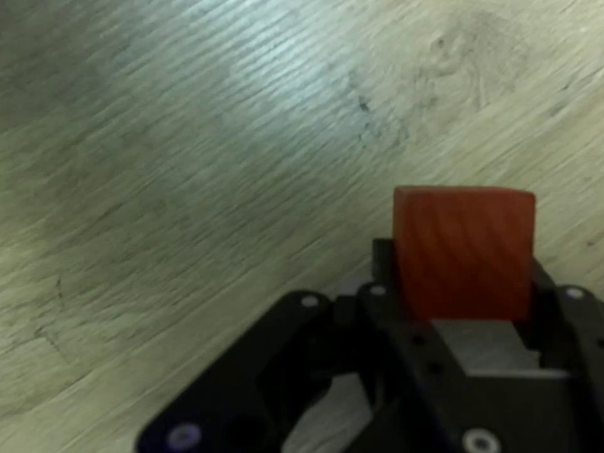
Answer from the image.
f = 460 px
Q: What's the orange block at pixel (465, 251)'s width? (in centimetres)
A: Roughly 4.0 centimetres.
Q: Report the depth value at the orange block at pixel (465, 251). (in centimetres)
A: Roughly 13.7 centimetres.
